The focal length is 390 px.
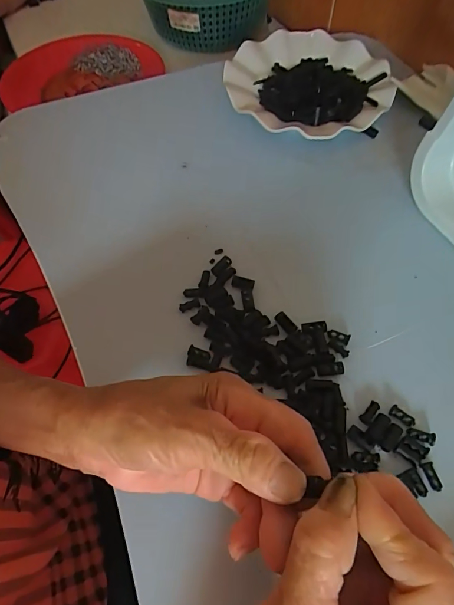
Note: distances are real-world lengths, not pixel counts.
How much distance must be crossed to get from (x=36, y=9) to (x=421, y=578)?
1.008 m

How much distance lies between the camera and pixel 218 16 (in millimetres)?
537

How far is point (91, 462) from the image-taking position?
0.197m

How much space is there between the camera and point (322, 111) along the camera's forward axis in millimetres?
394

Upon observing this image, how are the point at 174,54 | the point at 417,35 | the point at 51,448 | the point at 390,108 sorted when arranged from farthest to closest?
the point at 174,54 → the point at 417,35 → the point at 390,108 → the point at 51,448

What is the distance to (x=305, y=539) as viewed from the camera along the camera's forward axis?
142 mm

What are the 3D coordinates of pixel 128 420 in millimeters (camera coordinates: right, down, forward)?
(-46, 55, 179)

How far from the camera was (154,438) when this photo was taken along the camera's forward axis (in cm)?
17.3

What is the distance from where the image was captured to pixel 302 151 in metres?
0.398

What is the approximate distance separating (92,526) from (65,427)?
21.1 centimetres

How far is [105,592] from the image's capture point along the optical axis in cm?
32.6

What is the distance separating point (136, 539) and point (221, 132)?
0.367 m

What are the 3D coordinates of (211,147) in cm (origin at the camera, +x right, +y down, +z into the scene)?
(-1.7, -16.9, 42.2)

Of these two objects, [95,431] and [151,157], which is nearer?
[95,431]

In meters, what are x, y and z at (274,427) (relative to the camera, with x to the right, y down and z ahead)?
(0.023, 0.061, 0.189)

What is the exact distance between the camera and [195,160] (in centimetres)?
44.2

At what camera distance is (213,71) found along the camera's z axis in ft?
1.455

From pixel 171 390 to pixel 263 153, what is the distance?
0.305m

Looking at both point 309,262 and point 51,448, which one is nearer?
point 51,448

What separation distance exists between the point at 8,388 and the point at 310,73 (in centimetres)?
41.9

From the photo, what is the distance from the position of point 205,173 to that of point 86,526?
0.384 metres

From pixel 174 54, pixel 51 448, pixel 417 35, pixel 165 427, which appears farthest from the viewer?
pixel 174 54

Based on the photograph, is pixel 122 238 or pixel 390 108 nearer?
pixel 390 108
